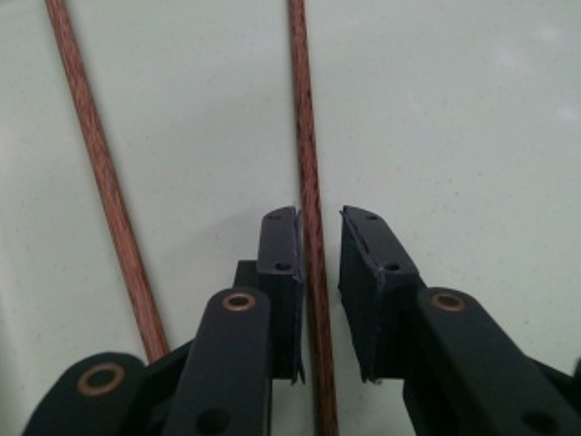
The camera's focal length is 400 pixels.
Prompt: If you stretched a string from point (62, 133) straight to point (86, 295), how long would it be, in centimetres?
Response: approximately 5.9 centimetres

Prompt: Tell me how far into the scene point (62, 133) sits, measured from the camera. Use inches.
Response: approximately 5.2 inches

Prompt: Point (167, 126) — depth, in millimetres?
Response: approximately 136 millimetres

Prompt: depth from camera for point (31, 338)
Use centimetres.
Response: approximately 10.4 centimetres

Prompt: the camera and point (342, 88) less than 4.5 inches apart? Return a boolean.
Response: false

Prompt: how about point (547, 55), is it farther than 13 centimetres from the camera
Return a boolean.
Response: true

